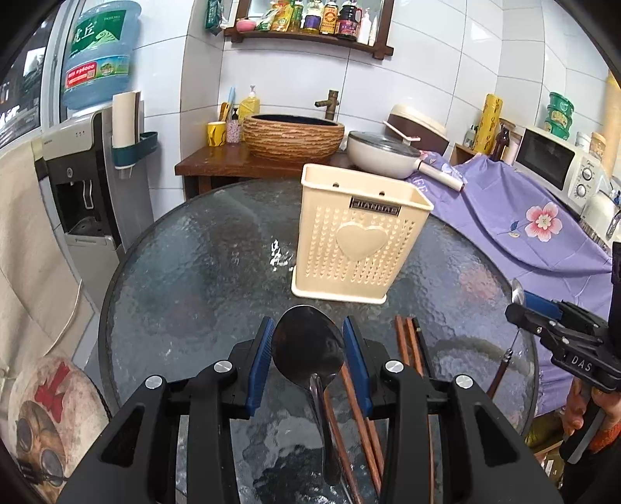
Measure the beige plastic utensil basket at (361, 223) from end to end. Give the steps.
Physical size: about 17.0 cm
Opposite edges: (357, 302), (369, 173)
Apparent size = sqrt((369 - 357)^2 + (302 - 173)^2) = 130 px
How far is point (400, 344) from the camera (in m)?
0.268
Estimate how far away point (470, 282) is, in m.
0.400
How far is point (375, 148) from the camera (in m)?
0.704
